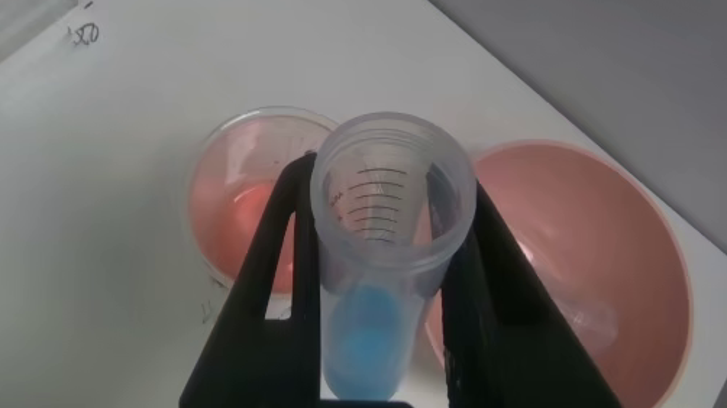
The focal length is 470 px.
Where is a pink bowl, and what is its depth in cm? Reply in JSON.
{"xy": [587, 223], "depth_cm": 27.8}
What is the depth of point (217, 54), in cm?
31.1
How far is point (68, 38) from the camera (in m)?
0.30
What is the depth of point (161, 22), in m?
0.31
